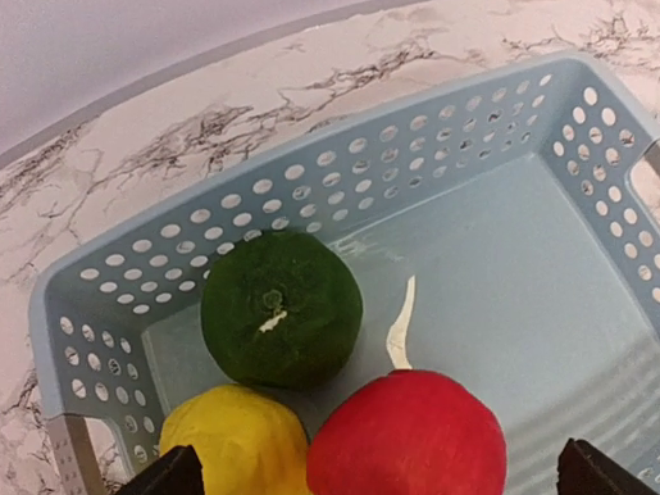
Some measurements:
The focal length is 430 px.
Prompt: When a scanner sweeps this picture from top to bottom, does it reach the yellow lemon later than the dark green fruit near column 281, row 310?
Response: yes

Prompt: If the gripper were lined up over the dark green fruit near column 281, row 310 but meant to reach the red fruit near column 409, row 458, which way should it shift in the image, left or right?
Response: right

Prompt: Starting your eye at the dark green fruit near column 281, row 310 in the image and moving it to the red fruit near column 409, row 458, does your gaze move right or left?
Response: right

